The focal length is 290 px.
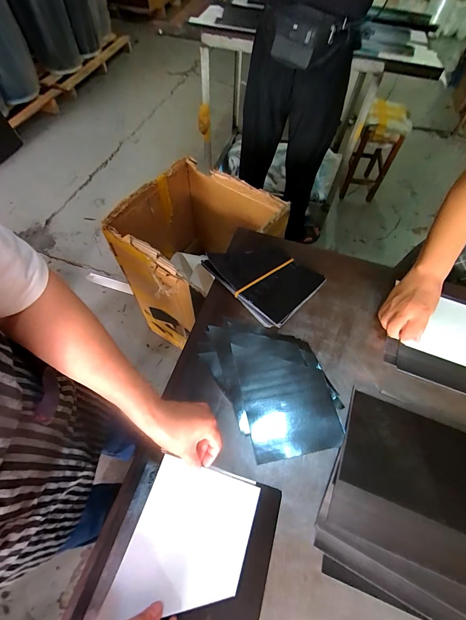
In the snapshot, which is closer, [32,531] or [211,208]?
[32,531]

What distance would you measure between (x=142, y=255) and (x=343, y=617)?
0.836 metres

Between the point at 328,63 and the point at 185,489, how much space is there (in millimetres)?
1241

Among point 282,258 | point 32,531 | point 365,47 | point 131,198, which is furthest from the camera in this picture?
point 365,47

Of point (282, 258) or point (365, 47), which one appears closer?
point (282, 258)

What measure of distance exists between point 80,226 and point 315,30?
1408mm

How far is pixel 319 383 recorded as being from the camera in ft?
1.580

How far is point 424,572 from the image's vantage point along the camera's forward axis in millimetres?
349

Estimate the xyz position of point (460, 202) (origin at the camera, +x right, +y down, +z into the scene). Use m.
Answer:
(0.383, -0.179, 0.496)

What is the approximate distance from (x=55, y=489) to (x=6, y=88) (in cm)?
249.9

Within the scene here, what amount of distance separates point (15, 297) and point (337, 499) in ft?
1.521

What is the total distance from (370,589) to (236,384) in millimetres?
309

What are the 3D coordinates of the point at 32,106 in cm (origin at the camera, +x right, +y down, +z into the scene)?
(-133.4, -134.8, 198.6)

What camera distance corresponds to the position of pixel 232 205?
42.02 inches

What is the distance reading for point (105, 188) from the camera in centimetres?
187.1

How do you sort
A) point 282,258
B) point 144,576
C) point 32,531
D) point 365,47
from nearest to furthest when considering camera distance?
point 144,576 < point 32,531 < point 282,258 < point 365,47

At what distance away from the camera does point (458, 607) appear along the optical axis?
0.333 m

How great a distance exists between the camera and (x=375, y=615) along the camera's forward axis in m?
0.328

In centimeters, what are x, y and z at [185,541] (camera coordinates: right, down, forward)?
(-6.3, 30.8, 36.4)

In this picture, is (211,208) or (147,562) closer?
(147,562)

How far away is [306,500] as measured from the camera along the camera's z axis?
0.390m

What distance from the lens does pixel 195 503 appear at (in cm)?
38.8

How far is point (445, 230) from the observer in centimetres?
50.7
